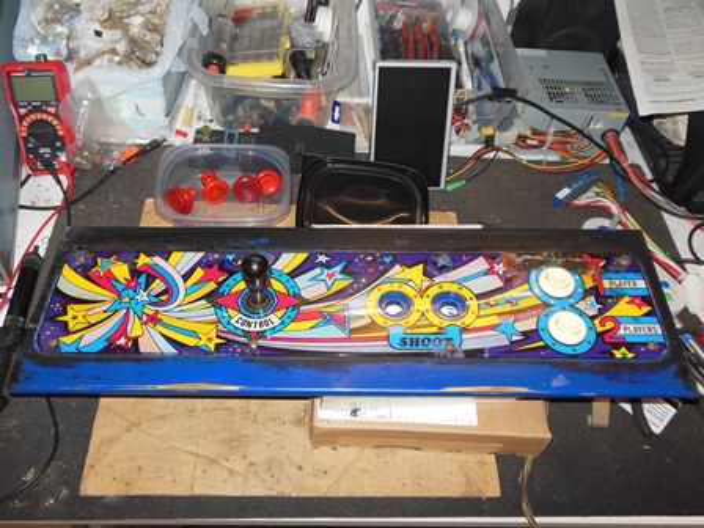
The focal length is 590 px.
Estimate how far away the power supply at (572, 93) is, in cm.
89.1
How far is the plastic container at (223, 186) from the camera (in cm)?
80.0
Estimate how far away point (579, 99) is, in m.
0.848
